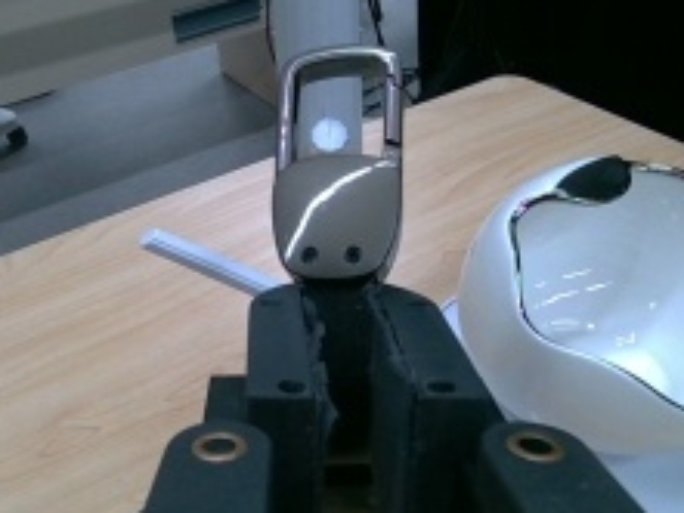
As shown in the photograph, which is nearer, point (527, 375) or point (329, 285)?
point (329, 285)

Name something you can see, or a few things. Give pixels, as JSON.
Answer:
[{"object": "key fob", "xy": [335, 190]}]

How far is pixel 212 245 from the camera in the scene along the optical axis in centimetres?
45.7

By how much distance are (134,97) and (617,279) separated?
186.9 cm

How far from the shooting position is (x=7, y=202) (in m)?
1.557

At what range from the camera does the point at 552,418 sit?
0.908 feet

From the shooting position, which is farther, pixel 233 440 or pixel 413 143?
pixel 413 143

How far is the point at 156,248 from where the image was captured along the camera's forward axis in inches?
7.34

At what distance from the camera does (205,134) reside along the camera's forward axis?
178.9 cm

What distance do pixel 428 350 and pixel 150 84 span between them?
2132 millimetres

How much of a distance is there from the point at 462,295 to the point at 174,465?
25.3 centimetres

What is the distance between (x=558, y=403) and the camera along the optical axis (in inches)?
10.57

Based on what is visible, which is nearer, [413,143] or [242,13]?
[413,143]

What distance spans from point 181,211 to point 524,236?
266 mm

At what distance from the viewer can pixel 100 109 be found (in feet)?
6.338

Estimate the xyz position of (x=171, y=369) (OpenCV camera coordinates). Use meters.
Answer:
(-0.096, 0.063, 0.367)

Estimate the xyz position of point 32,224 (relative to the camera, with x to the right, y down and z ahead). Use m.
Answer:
(-0.707, -0.076, 1.476)

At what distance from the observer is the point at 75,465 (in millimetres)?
315
